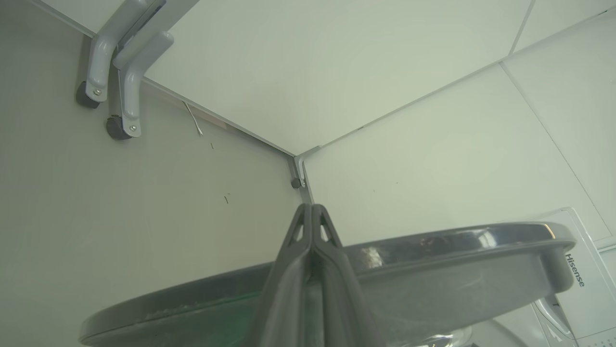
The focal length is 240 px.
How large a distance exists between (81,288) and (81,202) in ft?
0.504

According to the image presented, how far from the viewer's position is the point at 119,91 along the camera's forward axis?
516 mm

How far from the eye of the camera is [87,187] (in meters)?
0.436

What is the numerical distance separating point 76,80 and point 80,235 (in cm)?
31.5

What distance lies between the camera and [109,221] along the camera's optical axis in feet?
1.487

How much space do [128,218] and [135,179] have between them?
92 mm

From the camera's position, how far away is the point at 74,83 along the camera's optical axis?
0.451 metres

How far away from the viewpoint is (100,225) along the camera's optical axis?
0.438 metres

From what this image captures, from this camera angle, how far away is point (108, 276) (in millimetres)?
427

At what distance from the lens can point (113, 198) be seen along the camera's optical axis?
0.473m

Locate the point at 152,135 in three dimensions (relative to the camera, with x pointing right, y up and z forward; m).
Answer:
(-0.400, 0.128, 0.593)

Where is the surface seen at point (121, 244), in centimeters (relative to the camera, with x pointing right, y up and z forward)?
(-37.8, -11.7, 46.2)

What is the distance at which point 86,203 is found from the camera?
42.8 centimetres

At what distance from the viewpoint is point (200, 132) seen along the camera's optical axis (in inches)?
29.21

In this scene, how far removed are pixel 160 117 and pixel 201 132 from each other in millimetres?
130

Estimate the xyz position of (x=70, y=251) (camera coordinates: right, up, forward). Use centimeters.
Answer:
(-41.4, -11.4, 38.9)
